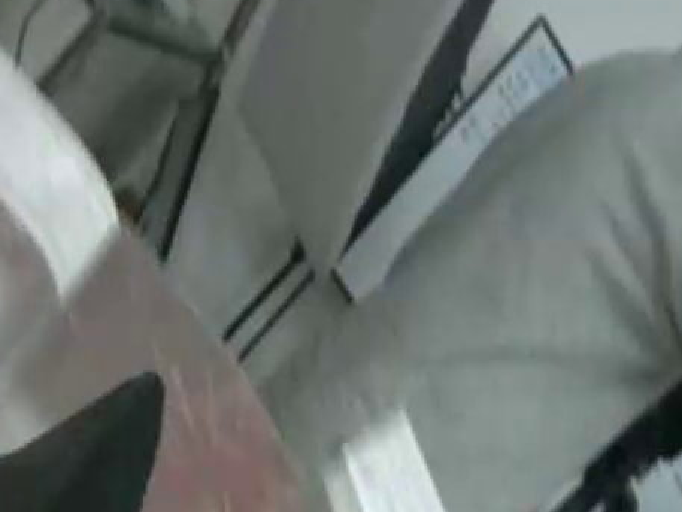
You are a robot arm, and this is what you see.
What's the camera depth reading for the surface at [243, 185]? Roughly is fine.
2.9m
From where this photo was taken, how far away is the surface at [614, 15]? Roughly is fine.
2.4m
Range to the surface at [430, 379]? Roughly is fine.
0.8m
